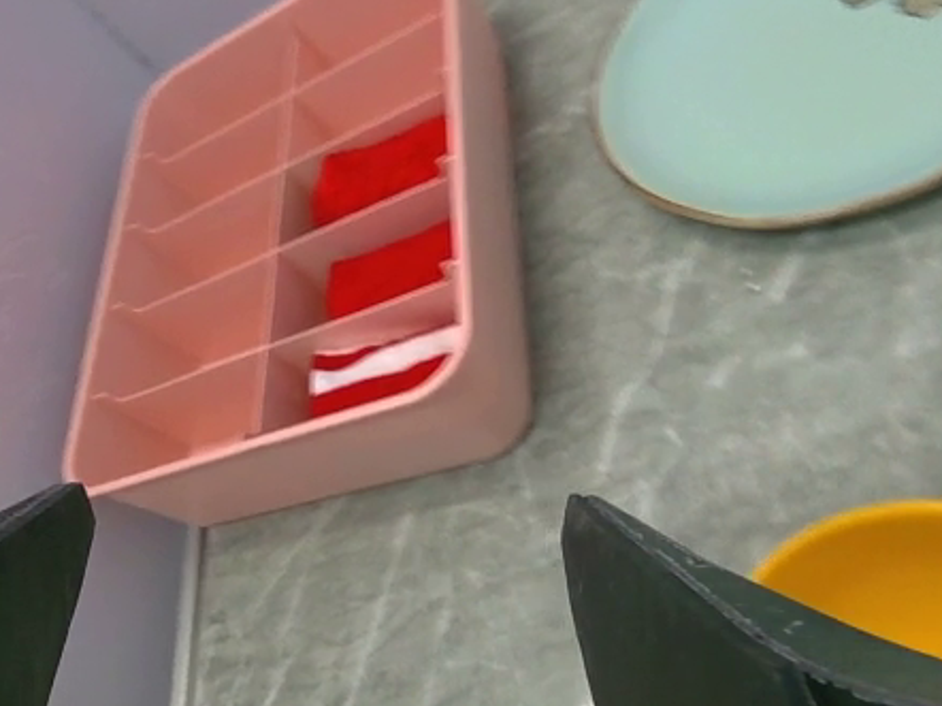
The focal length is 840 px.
Q: sideways offset the orange bowl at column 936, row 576 vs gripper
A: right by 17.7 centimeters
Q: Tell me the along-axis distance from the gripper's tips to the orange bowl.
A: about 3.8 centimeters
